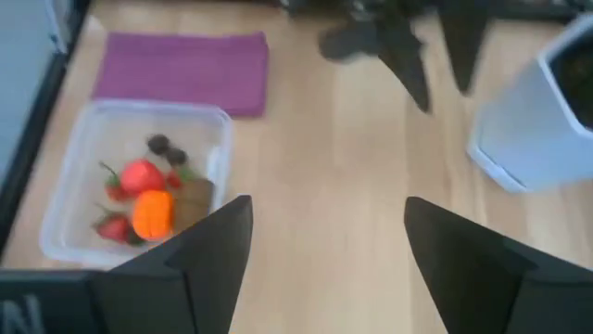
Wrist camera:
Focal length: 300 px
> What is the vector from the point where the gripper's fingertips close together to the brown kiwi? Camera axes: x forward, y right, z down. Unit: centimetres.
[21.2, -12.0, 1.8]
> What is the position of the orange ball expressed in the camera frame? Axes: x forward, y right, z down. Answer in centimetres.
[31.1, -14.9, 4.8]
